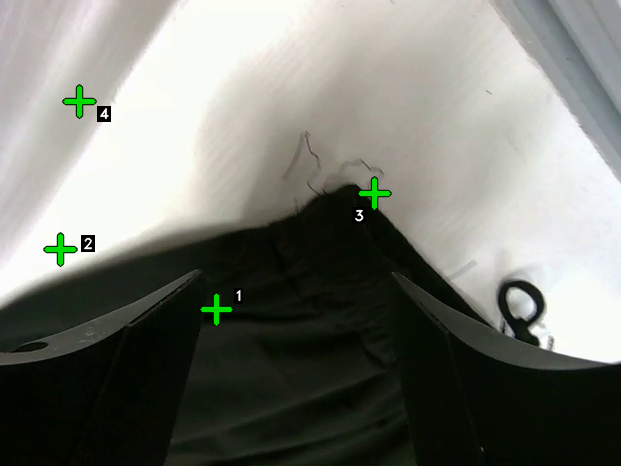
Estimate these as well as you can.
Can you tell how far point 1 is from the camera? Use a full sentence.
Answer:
The camera is separated from point 1 by 186 millimetres.
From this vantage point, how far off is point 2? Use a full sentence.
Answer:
In this image, the depth of point 2 is roughly 172 millimetres.
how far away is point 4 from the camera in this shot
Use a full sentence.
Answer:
The scene depth at point 4 is 138 millimetres.
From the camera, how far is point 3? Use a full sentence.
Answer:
In camera coordinates, point 3 has a depth of 162 millimetres.
